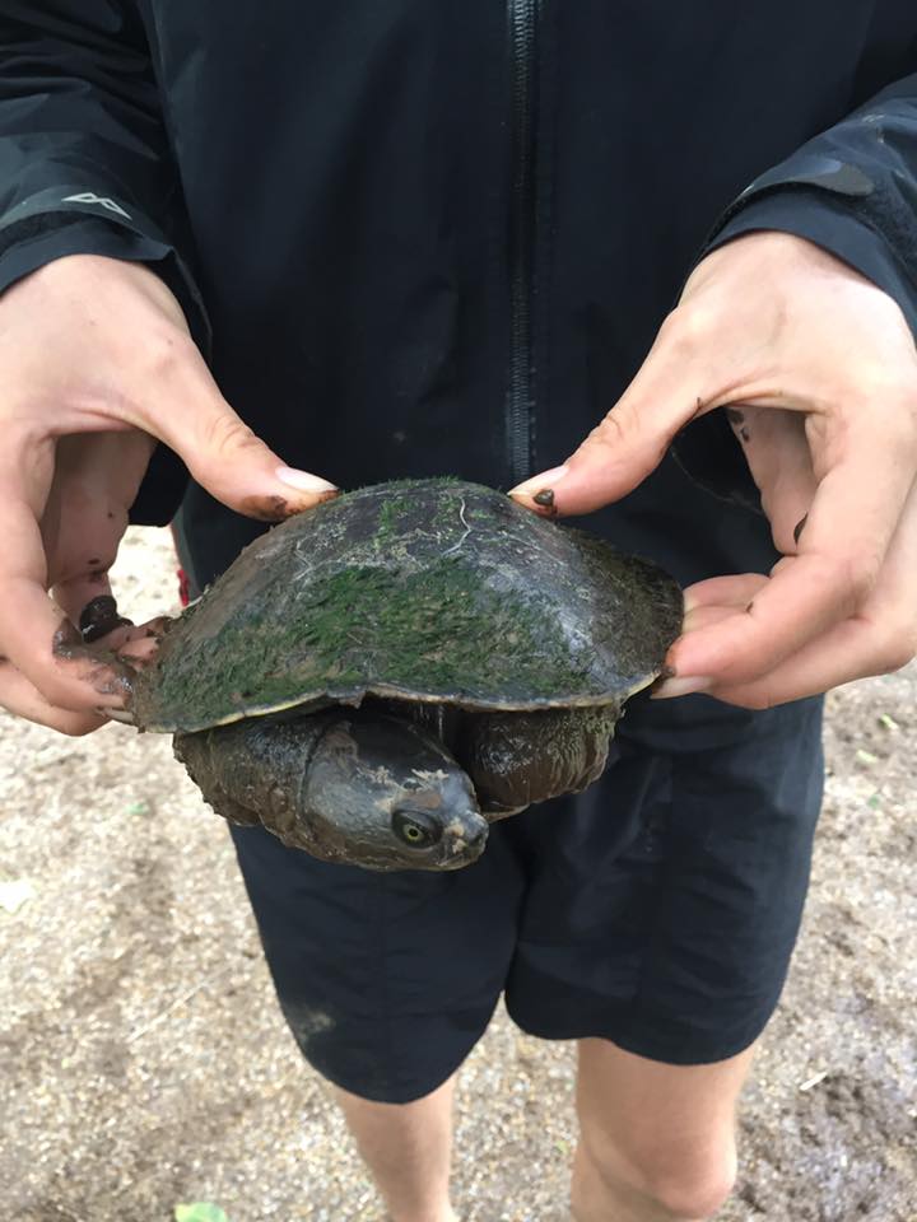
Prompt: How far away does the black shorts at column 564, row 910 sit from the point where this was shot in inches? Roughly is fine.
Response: It's about 40 inches away.

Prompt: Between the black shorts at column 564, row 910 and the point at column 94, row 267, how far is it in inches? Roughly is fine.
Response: Best guess: 20 inches.

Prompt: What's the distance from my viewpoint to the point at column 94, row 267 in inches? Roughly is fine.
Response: Maybe 32 inches.

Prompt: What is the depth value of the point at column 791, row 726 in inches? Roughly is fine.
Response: It's roughly 39 inches from the lens.

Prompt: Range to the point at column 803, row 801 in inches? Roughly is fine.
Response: It's roughly 40 inches from the lens.

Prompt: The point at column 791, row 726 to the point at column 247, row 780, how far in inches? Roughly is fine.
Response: About 14 inches apart.

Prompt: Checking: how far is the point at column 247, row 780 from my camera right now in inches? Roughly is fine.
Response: Looks like 31 inches.

